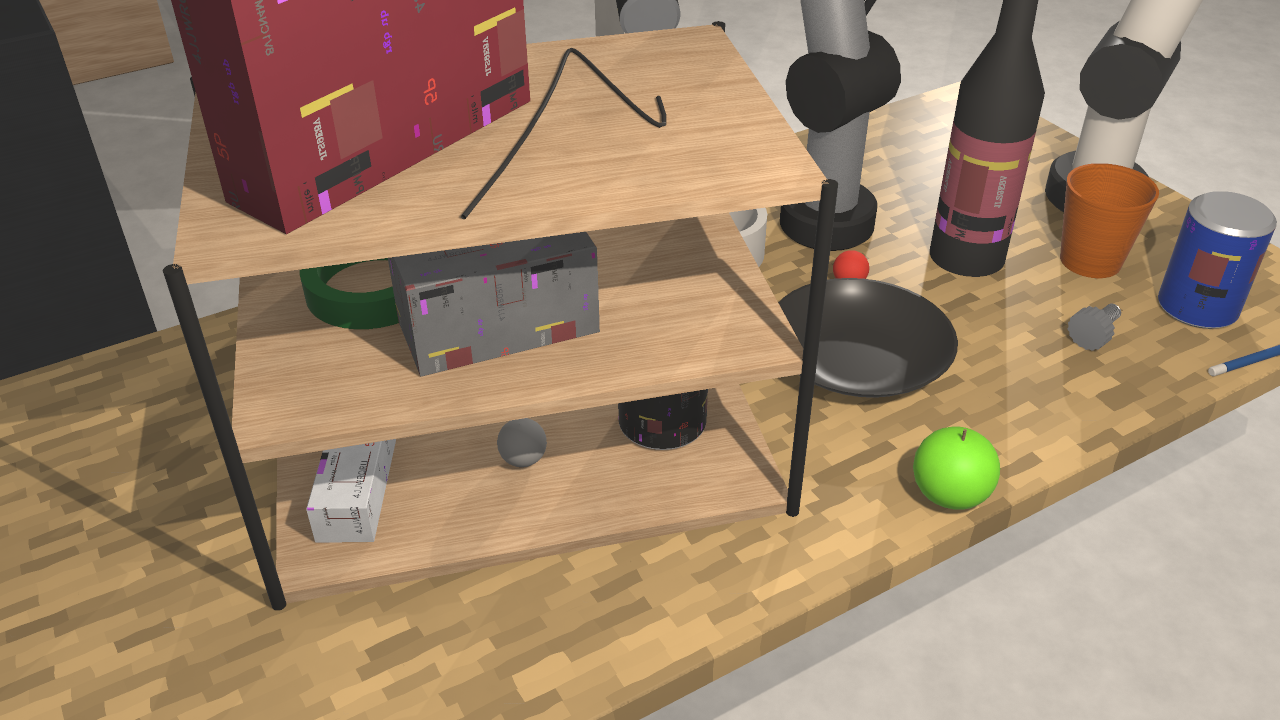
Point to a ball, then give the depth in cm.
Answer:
(521, 442), 91.5 cm

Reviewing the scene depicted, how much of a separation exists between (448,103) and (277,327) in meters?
0.225

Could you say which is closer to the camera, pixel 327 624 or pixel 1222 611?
pixel 327 624

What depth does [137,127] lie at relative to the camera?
2.720 m

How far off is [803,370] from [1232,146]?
2235mm

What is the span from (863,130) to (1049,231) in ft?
0.804

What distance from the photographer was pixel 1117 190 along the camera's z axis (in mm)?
1163

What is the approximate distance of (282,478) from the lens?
0.932m

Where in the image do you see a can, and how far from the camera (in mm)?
(1216,259), 1045 mm

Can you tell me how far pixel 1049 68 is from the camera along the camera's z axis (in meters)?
2.936

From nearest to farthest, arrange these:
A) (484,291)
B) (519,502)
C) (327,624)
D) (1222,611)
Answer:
(484,291)
(327,624)
(519,502)
(1222,611)

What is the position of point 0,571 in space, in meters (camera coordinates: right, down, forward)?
(-0.481, 0.159, 0.875)

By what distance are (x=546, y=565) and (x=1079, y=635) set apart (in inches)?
39.59

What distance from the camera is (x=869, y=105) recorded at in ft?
3.654

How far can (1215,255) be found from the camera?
1.044m

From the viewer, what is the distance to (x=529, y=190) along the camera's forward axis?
72.2 centimetres

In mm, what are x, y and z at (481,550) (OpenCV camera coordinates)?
(-119, 143, 873)

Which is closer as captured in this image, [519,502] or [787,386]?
[519,502]

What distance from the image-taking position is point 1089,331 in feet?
3.474
